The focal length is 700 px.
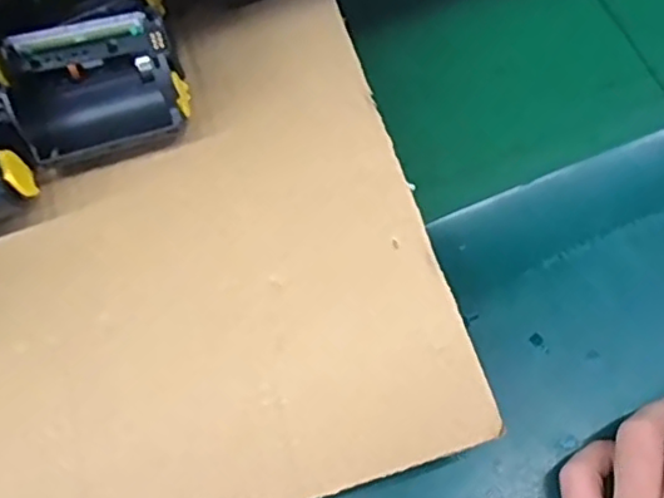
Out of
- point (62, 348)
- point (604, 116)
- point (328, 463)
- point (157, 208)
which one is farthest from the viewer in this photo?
point (604, 116)

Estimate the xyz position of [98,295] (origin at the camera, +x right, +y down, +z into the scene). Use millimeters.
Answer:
(-97, 20, 305)

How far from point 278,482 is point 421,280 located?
0.330 feet

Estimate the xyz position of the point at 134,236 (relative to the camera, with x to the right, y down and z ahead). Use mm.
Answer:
(-85, -5, 319)

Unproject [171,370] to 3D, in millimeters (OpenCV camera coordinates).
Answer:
(-63, 49, 283)

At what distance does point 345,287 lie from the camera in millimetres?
296

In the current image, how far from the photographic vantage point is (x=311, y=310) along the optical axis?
0.291 metres

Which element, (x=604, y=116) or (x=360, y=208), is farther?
(x=604, y=116)

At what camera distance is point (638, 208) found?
1.154ft

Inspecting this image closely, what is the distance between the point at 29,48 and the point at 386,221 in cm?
17.1

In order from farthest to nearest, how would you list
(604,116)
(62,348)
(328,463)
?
(604,116) > (62,348) > (328,463)

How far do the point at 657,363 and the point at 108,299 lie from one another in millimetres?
252

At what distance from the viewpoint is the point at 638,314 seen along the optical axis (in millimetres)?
330

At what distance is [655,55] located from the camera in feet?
1.333

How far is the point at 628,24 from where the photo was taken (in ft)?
1.363

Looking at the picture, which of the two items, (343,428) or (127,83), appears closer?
(343,428)

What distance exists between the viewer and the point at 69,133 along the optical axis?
1.104 ft

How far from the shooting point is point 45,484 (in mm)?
268

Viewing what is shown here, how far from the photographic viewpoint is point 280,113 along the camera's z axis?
339 millimetres

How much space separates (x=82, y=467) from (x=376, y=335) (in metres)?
0.123

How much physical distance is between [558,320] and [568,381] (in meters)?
0.031

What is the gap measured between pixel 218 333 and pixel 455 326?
0.097 metres
